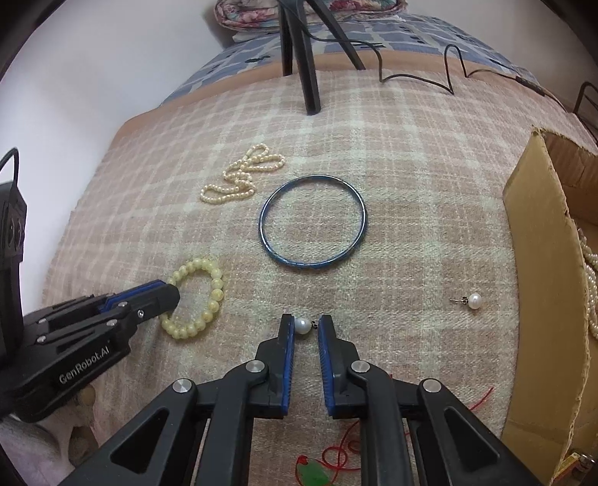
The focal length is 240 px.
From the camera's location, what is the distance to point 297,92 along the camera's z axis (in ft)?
0.815

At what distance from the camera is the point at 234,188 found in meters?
0.182

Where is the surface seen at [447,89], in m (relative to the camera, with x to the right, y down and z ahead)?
(0.174, -0.188, 0.195)

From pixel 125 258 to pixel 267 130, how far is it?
191mm

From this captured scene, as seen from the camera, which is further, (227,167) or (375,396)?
(227,167)

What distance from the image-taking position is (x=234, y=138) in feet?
0.744

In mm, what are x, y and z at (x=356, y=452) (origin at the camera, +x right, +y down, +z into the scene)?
(28, 102, 79)

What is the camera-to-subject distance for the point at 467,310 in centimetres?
9.8

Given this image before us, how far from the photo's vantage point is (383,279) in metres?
0.120

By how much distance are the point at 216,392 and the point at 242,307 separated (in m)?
0.070

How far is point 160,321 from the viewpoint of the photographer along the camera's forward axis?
144mm

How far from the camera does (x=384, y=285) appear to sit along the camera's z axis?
0.389ft

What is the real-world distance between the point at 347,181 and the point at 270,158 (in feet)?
0.236

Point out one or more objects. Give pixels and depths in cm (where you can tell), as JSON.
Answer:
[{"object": "blue bangle", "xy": [312, 221]}, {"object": "pearl string", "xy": [592, 286]}, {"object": "bracelet", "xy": [216, 288]}, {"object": "pearl earring", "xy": [302, 326], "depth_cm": 11.7}, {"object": "cable", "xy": [447, 66]}, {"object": "green pendant", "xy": [316, 474]}]

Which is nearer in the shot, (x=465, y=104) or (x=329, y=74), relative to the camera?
(x=465, y=104)

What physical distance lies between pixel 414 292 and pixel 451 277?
0.079 ft

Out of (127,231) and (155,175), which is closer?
(127,231)

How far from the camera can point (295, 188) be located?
0.549 ft
